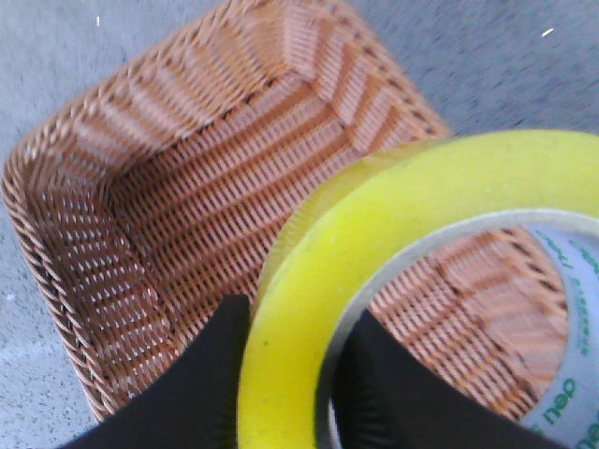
Query: In terms of depth, which comes first from the camera: the point at (350, 71) or the point at (168, 234)?
Result: the point at (350, 71)
Query: Give me the difference in range between the point at (180, 14) and the point at (292, 287), the first being farther.
Result: about 280 millimetres
Query: Out of the point at (288, 100) and the point at (524, 182), which is closer in?
Result: the point at (524, 182)
Query: what depth is the point at (175, 349) at
Result: about 306 millimetres
Query: What is the direct line distance between the point at (350, 71) and the point at (175, 349)?
Result: about 213 millimetres
Query: Estimate the real-world distance between the point at (180, 14) and the point at (524, 182).
Result: about 344 millimetres
